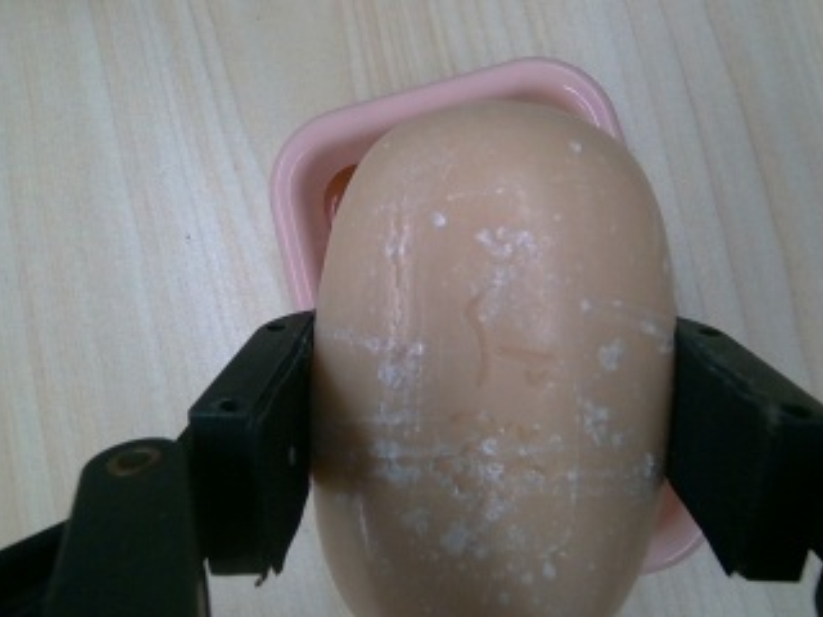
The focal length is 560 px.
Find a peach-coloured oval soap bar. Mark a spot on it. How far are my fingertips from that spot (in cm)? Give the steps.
Where the fingertips would meet: pixel (472, 340), depth ≈ 11.2 cm
Peach-coloured oval soap bar: pixel (497, 348), depth ≈ 7.2 cm
Ahead = object depth − fingertip depth = 7.2 − 11.2 = -4.0 cm
Right of the fingertips ≈ 0.0 cm
Down from the fingertips ≈ -0.1 cm
Distance = √(ahead² + right² + down²) = √((-4.0)² + 0.0² + (-0.1)²) = 4.0 cm
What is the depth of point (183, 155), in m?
0.170
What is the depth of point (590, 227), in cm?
7.5
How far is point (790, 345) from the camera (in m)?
0.156
